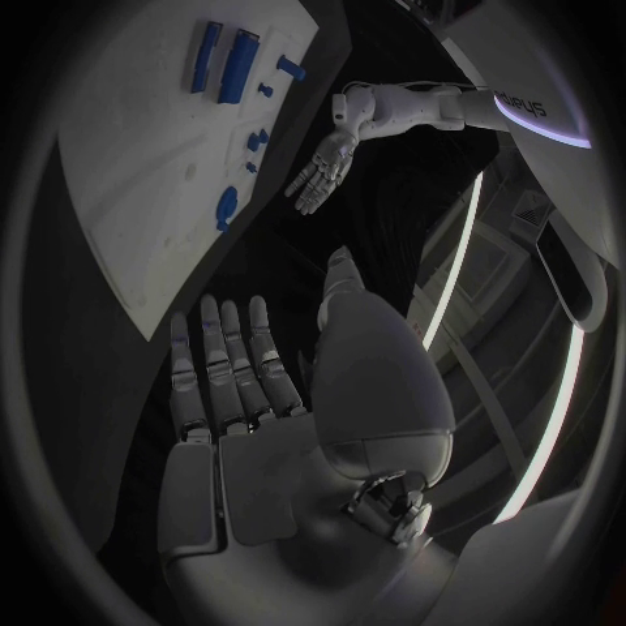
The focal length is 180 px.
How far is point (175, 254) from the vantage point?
0.216 metres

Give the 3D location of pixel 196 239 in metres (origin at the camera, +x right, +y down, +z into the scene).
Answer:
(-0.197, -0.103, 0.264)

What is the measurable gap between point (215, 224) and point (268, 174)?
0.259 meters

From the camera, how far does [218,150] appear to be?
18.3 centimetres

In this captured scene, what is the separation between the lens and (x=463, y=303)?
1.930 m

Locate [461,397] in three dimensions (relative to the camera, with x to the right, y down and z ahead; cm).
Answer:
(232.7, 103.9, 195.8)

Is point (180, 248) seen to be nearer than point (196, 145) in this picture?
No

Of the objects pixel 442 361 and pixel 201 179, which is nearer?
pixel 201 179

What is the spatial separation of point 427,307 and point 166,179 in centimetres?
306.7

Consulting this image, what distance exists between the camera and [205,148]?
0.494ft

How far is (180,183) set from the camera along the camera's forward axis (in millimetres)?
142

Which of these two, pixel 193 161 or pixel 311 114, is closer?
pixel 193 161

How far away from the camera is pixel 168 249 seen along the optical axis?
190 mm

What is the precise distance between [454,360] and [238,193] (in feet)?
10.150

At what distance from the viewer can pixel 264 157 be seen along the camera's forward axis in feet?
1.188

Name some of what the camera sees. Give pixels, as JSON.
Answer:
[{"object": "board", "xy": [124, 171]}]

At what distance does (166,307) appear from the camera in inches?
10.06

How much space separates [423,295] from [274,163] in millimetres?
2800
